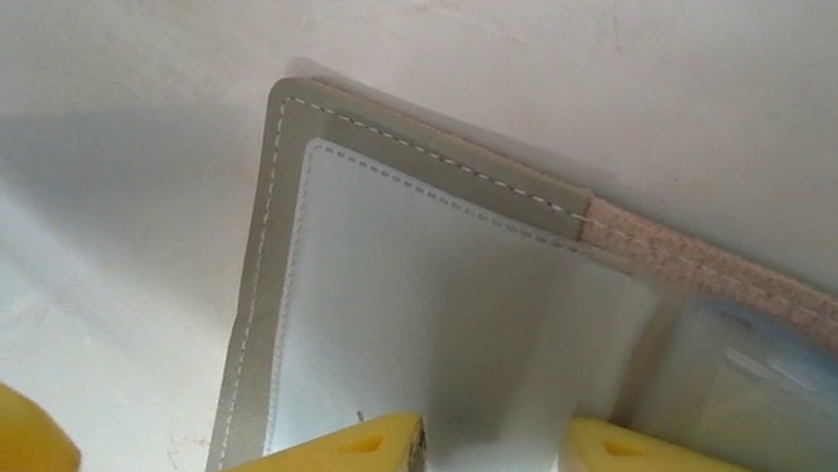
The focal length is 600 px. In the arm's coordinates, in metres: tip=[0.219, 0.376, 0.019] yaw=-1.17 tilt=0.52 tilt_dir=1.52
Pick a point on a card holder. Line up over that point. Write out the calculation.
Card holder: pixel (414, 289)
Going straight down, the gripper lands at: (508, 424)
Error right in the picture ≈ -0.019 m
Error up in the picture ≈ 0.020 m
Picture right, in the arm's axes = (cos(yaw), sin(yaw)) = (cos(-1.17), sin(-1.17)) = (0.390, -0.921)
Picture up, in the arm's axes = (-sin(yaw), cos(yaw)) = (0.921, 0.390)
Move = error right × picture right + error up × picture up = -0.019 × (0.390, -0.921) + 0.020 × (0.921, 0.390) = (0.011, 0.025) m
Target = tip + move = (0.219, 0.376) + (0.011, 0.025) = (0.230, 0.401) m
Distance to move = √(0.011² + 0.025²) = 0.027 m
Lined up before the move (within 0.02 m)? 0.027 ≥ 0.02, so no
